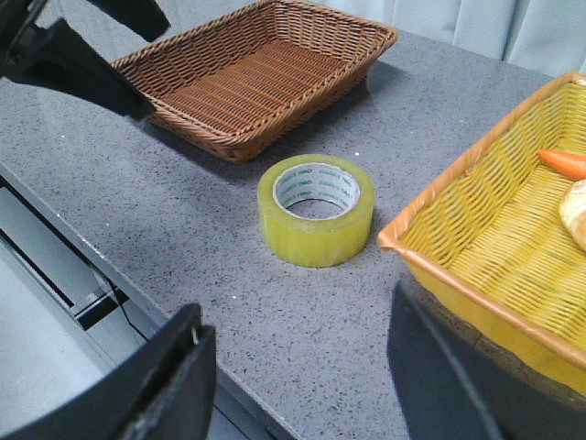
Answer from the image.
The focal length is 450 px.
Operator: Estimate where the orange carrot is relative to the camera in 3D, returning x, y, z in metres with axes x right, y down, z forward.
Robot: (0.290, -0.047, 0.473)
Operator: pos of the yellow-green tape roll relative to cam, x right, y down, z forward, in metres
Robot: (0.014, 0.029, 0.395)
